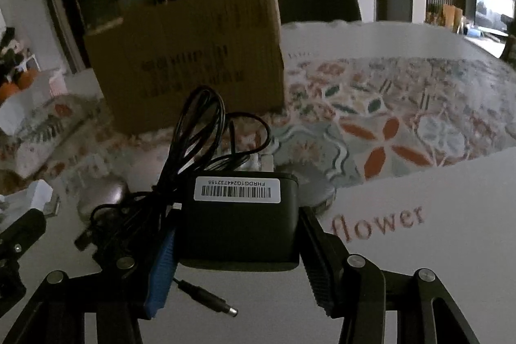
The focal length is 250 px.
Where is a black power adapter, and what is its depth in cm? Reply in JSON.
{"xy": [240, 218], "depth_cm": 9.8}
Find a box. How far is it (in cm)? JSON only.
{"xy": [149, 57], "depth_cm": 25.6}
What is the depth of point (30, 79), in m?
0.42
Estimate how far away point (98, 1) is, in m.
1.31
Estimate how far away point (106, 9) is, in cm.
135.9
